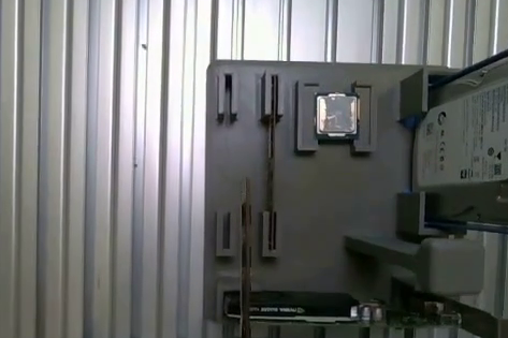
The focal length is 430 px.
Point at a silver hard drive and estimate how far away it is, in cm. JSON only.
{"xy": [478, 135], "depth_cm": 26.8}
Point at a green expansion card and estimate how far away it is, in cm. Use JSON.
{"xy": [301, 306], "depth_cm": 28.2}
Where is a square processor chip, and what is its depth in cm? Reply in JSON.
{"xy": [338, 114], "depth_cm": 33.5}
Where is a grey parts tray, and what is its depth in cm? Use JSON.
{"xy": [301, 205], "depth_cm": 35.0}
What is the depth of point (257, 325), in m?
0.359
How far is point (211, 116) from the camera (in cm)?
34.5
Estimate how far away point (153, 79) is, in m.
0.348
